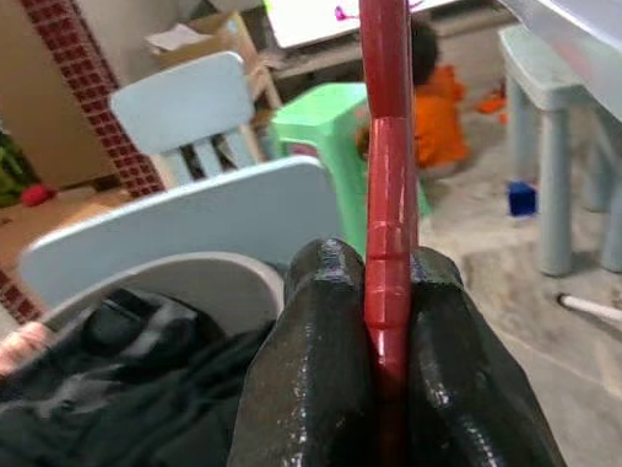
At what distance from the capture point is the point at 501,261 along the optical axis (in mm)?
1234

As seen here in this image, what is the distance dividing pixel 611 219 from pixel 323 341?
1217mm

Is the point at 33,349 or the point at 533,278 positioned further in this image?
the point at 533,278

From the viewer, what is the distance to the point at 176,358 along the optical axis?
1.772ft

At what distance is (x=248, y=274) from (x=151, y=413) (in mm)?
163

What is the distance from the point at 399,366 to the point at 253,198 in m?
0.490

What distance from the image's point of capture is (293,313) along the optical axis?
2.80 inches

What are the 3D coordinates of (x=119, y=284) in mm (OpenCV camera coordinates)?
(-211, 56, 555)

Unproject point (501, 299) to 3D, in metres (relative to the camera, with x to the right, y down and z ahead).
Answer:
(0.445, 0.154, 1.130)

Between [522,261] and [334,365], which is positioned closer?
[334,365]

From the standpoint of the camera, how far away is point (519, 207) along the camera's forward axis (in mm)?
1326

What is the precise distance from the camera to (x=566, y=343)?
3.218ft

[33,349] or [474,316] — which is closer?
[474,316]

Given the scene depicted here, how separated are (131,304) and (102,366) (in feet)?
0.227

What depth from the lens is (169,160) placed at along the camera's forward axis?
1372mm

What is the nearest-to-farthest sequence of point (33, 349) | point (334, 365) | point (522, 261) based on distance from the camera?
point (334, 365) → point (33, 349) → point (522, 261)

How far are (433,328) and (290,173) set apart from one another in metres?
0.479

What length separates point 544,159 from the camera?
1013 mm

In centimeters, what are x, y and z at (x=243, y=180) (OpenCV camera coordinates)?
(-7.3, -5.8, 54.0)

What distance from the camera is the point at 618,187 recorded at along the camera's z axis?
1.026 metres

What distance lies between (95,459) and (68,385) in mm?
165

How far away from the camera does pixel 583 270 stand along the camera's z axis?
111.7 centimetres

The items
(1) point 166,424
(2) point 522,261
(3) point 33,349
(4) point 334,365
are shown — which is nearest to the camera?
(4) point 334,365
